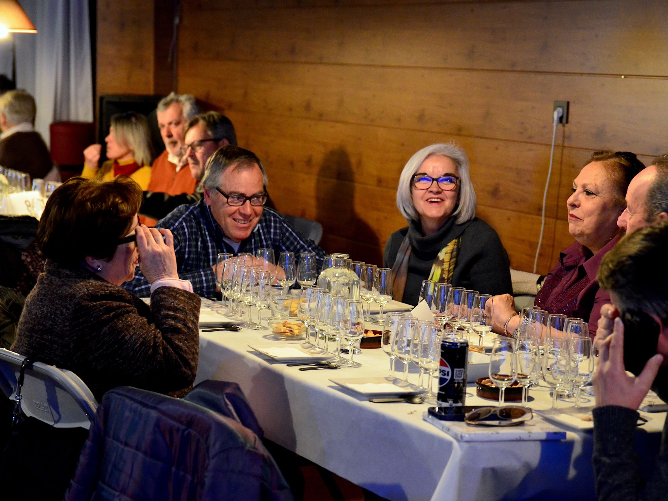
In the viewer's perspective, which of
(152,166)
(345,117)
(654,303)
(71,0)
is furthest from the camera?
(71,0)

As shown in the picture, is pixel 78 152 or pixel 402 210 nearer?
pixel 402 210

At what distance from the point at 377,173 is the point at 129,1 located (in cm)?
304

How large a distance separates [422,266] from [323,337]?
1.19 metres

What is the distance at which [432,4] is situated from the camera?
15.5 ft

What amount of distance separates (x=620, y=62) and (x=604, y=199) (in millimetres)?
1018

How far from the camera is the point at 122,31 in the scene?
6.99 m

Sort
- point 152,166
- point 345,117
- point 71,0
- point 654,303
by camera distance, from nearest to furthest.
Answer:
1. point 654,303
2. point 345,117
3. point 152,166
4. point 71,0

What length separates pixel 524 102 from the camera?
13.9 ft

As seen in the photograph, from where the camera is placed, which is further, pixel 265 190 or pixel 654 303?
pixel 265 190

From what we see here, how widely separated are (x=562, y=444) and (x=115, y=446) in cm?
100

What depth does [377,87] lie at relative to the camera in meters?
5.14

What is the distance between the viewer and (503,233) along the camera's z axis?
14.6ft

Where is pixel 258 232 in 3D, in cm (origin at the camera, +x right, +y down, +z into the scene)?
(-34, -8, 375)

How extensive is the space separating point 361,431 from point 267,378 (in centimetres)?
43

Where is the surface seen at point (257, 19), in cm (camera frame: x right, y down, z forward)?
(-56, -170, 606)

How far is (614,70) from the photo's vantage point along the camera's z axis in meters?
3.83

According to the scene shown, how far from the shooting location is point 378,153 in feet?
16.9

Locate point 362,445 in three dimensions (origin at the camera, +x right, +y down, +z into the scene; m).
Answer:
(0.07, 0.49, 2.08)

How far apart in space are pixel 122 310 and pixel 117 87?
5.37 meters

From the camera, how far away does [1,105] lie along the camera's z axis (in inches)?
286

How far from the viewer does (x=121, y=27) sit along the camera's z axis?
698 cm

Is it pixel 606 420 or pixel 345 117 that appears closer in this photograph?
pixel 606 420
